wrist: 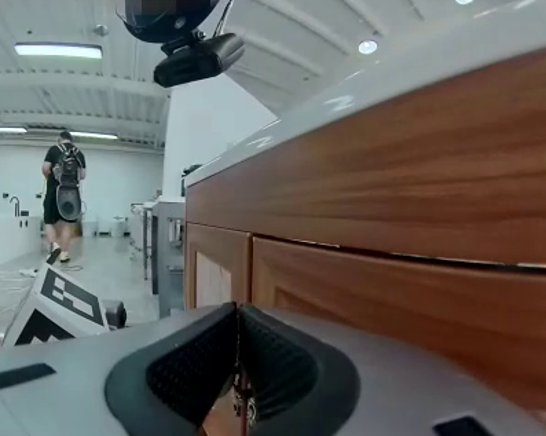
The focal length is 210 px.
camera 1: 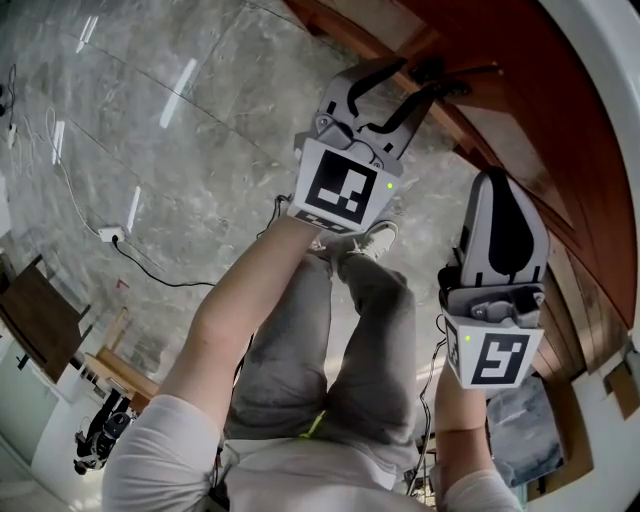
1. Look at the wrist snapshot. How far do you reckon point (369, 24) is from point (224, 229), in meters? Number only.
8.13
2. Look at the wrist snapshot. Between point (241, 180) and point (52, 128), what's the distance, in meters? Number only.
6.57
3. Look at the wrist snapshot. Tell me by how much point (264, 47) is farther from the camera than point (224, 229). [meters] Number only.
5.44
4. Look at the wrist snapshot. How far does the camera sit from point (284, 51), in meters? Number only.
6.02
